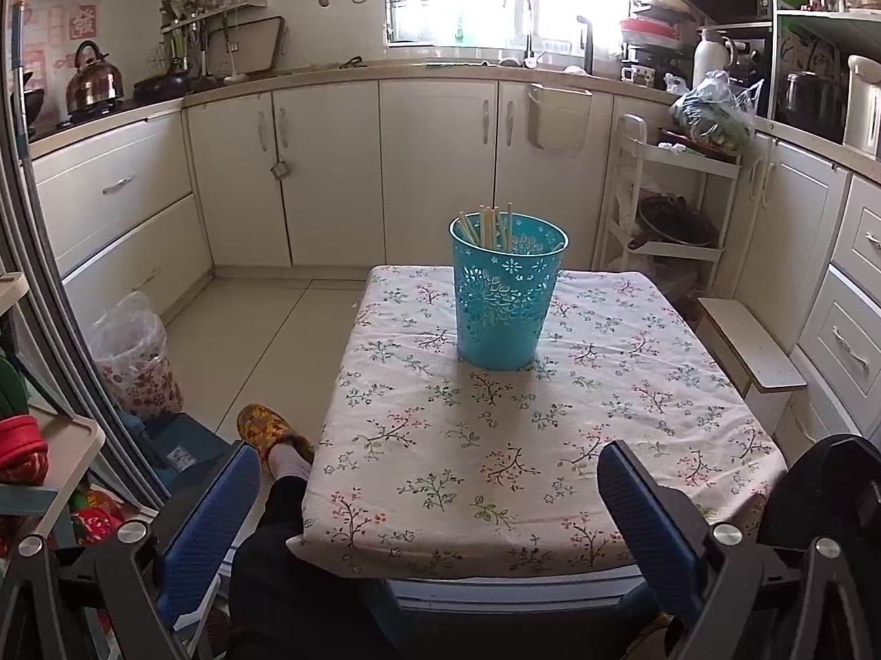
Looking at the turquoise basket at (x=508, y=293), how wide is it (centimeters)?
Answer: 11.4 cm
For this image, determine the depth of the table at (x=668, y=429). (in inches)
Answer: 15.9 in
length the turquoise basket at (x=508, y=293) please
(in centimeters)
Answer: 19.9 cm
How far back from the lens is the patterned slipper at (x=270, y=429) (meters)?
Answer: 0.822 m
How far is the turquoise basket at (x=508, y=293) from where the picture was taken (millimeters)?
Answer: 436 mm
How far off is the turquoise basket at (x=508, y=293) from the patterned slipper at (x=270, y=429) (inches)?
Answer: 24.4 in
